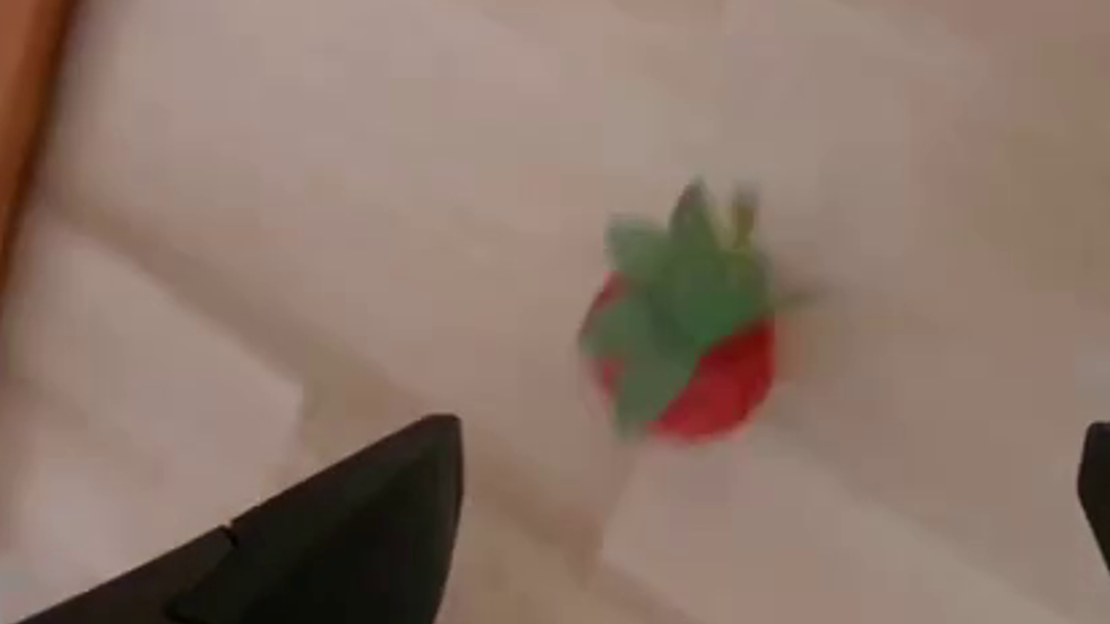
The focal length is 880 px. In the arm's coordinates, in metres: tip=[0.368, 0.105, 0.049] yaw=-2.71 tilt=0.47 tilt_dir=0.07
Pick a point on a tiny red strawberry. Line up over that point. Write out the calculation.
Tiny red strawberry: pixel (687, 330)
Where the gripper would land: (862, 368)
Error right in the image ≈ -0.023 m
Error up in the image ≈ 0.010 m
Image right, in the arm's axes = (cos(yaw), sin(yaw)) = (cos(-2.71), sin(-2.71)) = (-0.908, -0.418)
Image up, in the arm's axes = (-sin(yaw), cos(yaw)) = (0.418, -0.908)
Move = error right × image right + error up × image up = -0.023 × (-0.908, -0.418) + 0.010 × (0.418, -0.908) = (0.025, 0.001) m
Goal = tip + move = (0.368, 0.105) + (0.025, 0.001) = (0.393, 0.106) m
Distance to move = √(0.025² + 0.001²) = 0.025 m
Lined up already (within 0.02 m)? 0.025 ≥ 0.02, so no
